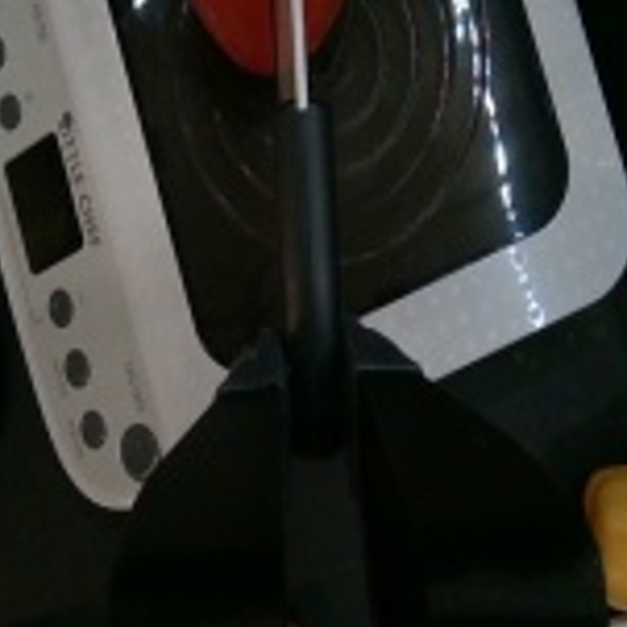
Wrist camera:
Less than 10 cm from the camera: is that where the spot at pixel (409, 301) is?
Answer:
no
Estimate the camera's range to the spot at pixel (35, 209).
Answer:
The depth is 18.7 cm.
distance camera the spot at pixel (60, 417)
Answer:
It's roughly 19.0 cm from the lens.
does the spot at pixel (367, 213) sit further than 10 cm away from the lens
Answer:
yes
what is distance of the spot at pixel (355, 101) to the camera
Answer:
Close to 19.0 cm.
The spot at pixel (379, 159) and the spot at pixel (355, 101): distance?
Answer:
Close to 1.5 cm.
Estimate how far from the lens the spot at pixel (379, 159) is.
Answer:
19.0 cm or so.
